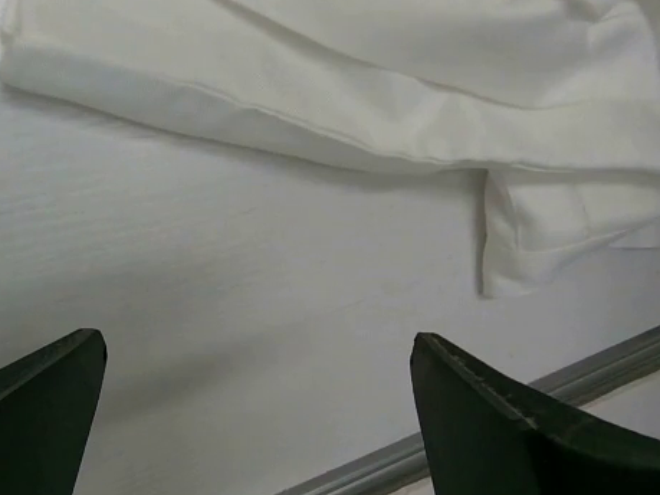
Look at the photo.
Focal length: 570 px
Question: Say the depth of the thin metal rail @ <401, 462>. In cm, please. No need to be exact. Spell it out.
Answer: thirty-three centimetres

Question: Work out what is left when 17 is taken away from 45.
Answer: 28

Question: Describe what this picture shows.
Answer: Folded white fabric lies on a pale surface, with two dark gripper fingers at the bottom and a grey metallic strip at the lower right.

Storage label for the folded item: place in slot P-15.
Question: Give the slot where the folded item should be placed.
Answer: Slot P-15

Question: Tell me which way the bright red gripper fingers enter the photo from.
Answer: They're black, not red, and enter from the bottom.

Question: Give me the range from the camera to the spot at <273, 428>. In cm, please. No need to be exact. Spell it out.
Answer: twenty-eight centimetres

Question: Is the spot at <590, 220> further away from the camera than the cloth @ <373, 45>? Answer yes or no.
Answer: yes

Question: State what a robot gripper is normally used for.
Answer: It is used to grasp, hold and move objects.

